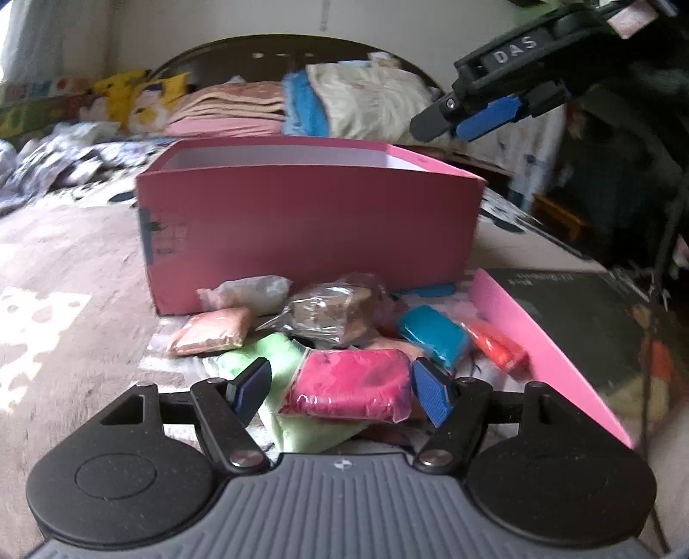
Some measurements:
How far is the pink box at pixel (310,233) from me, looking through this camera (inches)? 8.5
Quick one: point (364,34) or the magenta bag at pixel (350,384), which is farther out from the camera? point (364,34)
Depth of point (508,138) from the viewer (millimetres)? 1537
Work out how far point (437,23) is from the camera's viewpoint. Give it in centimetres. 135.2
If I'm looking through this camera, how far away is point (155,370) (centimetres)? 16.8
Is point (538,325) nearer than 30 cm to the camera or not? yes
